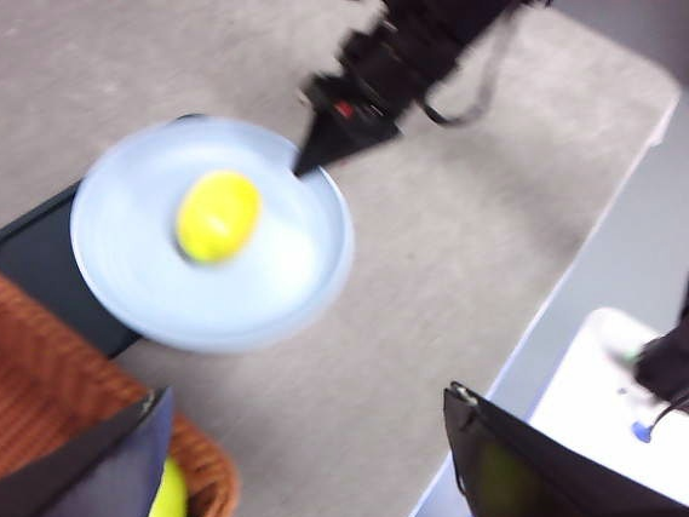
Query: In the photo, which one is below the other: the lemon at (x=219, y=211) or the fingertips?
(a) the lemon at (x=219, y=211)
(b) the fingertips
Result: b
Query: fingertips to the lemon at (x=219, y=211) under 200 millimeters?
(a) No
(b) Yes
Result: a
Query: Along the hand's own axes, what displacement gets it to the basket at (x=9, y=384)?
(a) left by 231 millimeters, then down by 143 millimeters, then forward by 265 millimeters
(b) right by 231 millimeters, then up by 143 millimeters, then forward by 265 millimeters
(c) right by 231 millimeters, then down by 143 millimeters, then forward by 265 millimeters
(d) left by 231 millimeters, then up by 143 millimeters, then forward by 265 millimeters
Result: a
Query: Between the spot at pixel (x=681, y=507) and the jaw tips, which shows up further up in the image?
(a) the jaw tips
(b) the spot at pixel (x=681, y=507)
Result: a
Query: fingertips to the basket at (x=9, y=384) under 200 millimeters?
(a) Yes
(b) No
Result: b
